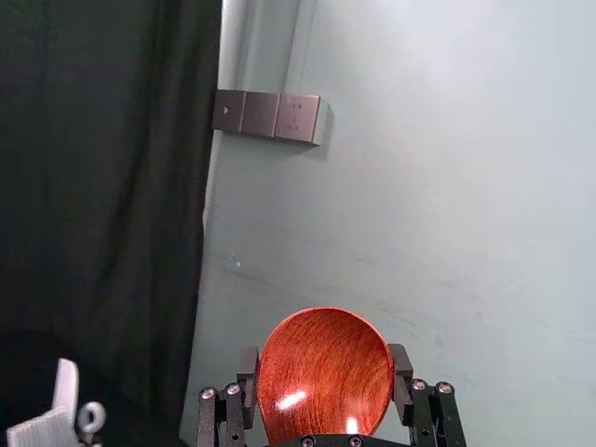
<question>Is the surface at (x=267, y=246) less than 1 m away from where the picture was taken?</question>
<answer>Yes.</answer>
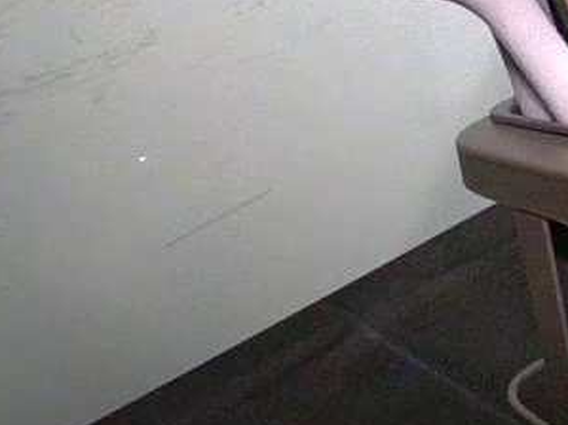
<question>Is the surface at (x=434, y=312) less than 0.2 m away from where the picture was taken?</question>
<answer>No.</answer>
